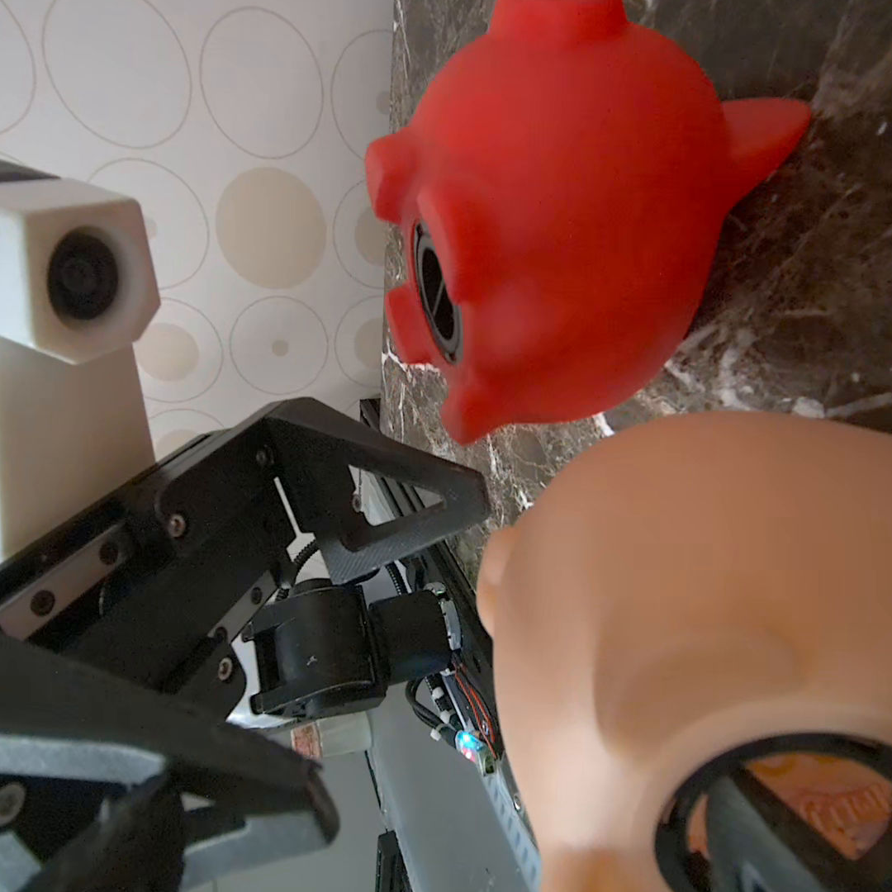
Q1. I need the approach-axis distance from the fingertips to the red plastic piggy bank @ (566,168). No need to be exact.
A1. 9 centimeters.

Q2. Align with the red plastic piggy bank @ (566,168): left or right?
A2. Right!

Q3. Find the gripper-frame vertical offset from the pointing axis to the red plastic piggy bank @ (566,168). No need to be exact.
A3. 9 centimeters up.

